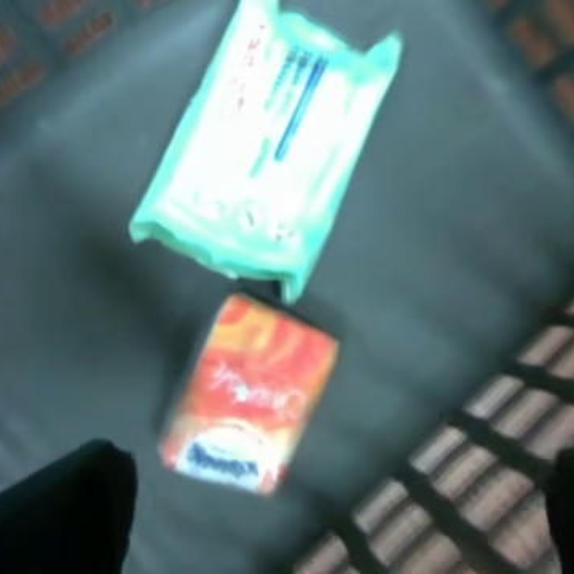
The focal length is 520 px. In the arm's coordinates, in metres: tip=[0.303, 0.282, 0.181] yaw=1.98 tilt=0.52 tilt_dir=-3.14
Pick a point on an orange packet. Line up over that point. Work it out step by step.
Orange packet: at (265, 364)
Where the gripper would land: (264, 366)
Error right in the picture ≈ 0.000 m
Error up in the picture ≈ 0.001 m
Picture right, in the arm's axes = (cos(yaw), sin(yaw)) = (cos(1.98), sin(1.98)) = (-0.398, 0.917)
Picture up, in the arm's axes = (-sin(yaw), cos(yaw)) = (-0.917, -0.398)
Move = error right × picture right + error up × picture up = 0.000 × (-0.398, 0.917) + 0.001 × (-0.917, -0.398) = (-0.001, 0.000) m
Goal = tip + move = (0.303, 0.282) + (-0.001, 0.000) = (0.302, 0.282) m
Distance to move = √((-0.001)² + 0.000²) = 0.001 m
Already lined up (within 0.02 m)? 0.001 < 0.02, so yes
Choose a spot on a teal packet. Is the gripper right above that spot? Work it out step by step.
Teal packet: at (244, 193)
Where the gripper would land: (264, 366)
Error right in the picture ≈ -0.010 m
Error up in the picture ≈ 0.080 m
Picture right, in the arm's axes = (cos(yaw), sin(yaw)) = (cos(1.98), sin(1.98)) = (-0.398, 0.917)
Picture up, in the arm's axes = (-sin(yaw), cos(yaw)) = (-0.917, -0.398)
Move = error right × picture right + error up × picture up = -0.010 × (-0.398, 0.917) + 0.080 × (-0.917, -0.398) = (-0.069, -0.041) m
Goal = tip + move = (0.303, 0.282) + (-0.069, -0.041) = (0.234, 0.241) m
Distance to move = √((-0.069)² + (-0.041)²) = 0.080 m
Lined up (within 0.02 m)? 0.080 ≥ 0.02, so no
